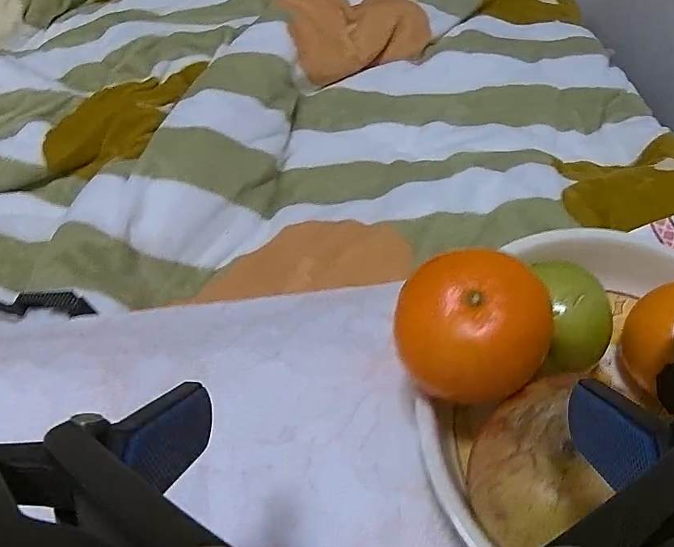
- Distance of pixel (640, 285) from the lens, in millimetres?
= 290
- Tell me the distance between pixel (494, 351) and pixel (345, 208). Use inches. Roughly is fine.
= 15
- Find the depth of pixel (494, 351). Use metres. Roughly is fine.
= 0.20
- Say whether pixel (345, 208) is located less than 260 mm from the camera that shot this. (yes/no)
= no
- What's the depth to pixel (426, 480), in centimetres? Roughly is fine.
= 24
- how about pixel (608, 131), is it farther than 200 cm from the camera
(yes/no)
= no
